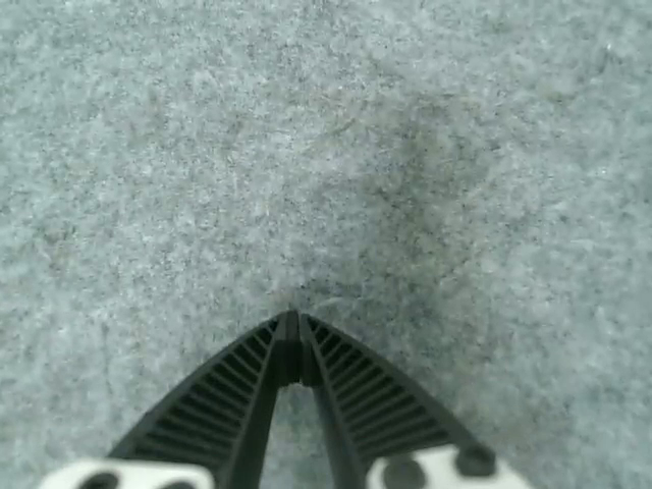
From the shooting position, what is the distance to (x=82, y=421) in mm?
148

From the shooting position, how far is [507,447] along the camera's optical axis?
0.474 feet

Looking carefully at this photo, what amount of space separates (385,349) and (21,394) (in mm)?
117

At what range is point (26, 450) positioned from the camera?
0.487ft

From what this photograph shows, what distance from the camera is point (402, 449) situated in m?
0.08

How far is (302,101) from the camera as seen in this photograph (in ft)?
0.51

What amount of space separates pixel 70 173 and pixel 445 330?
133 mm

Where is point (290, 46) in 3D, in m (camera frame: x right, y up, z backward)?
(-0.009, 0.066, -0.159)

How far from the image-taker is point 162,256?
15.2cm

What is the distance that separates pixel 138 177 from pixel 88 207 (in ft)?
0.06

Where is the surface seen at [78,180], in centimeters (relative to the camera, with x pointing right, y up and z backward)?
(-7.9, 2.0, -15.5)

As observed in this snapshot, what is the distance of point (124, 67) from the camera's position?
0.16 metres

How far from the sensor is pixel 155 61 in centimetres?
15.8

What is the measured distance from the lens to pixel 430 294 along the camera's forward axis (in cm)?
14.8

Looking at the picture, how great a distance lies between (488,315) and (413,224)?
0.122 ft

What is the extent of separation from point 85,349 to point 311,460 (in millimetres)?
81

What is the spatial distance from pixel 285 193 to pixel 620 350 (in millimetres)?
119

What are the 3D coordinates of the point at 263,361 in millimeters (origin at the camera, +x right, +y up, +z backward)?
(-13, -29, -111)
